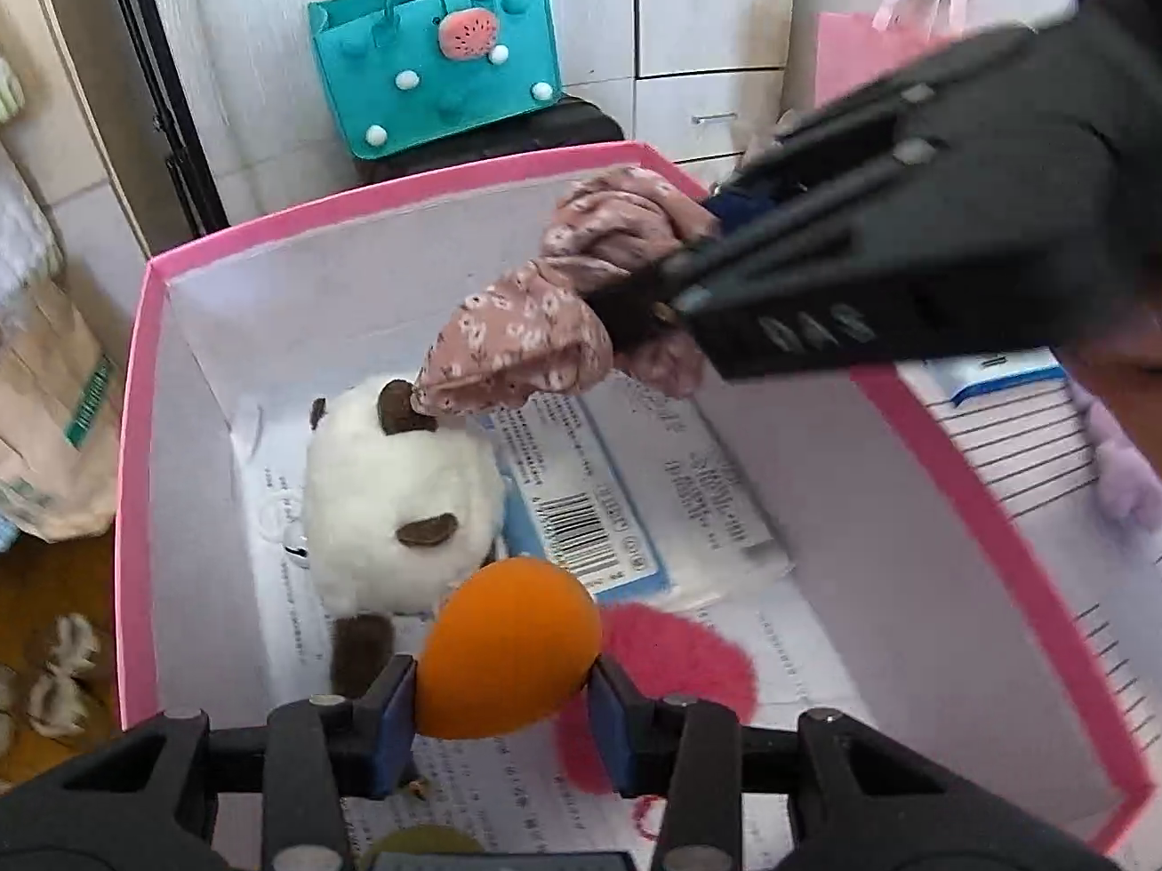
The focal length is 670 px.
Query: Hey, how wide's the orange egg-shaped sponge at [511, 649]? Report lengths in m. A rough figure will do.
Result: Around 0.04 m
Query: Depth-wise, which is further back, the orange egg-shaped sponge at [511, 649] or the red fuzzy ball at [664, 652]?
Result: The red fuzzy ball
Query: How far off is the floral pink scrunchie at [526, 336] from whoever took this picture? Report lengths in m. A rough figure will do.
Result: Around 0.16 m
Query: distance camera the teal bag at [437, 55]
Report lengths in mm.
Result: Around 652 mm
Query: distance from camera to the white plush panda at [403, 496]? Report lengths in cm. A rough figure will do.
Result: Around 20 cm
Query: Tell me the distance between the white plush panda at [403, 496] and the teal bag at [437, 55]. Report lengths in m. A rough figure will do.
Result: Around 0.71 m
